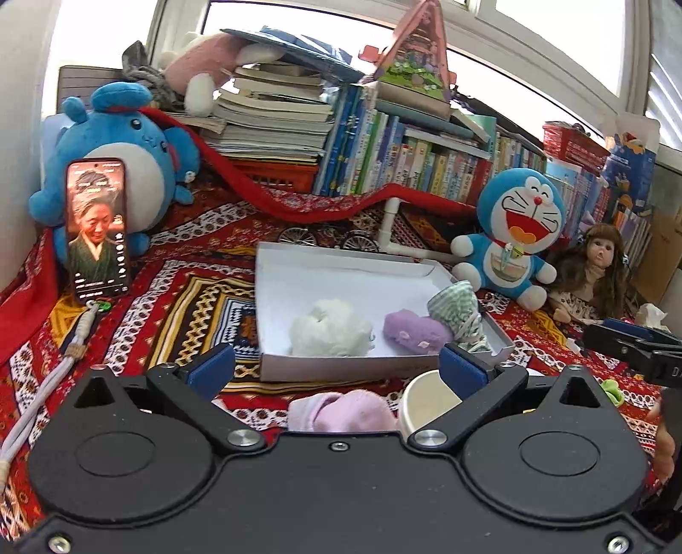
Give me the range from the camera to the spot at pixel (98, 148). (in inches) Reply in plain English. Estimated at 10.9 in.
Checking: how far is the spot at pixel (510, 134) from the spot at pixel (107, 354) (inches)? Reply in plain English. The distance is about 32.7 in.
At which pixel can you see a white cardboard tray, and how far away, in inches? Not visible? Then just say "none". (384, 273), 19.9 in
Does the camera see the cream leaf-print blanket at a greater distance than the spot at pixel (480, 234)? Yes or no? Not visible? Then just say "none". none
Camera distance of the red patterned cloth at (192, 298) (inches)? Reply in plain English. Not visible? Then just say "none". 13.1 in from the camera.
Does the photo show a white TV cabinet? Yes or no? No.
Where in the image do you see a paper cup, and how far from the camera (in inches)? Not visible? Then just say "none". (429, 403), 7.1 in
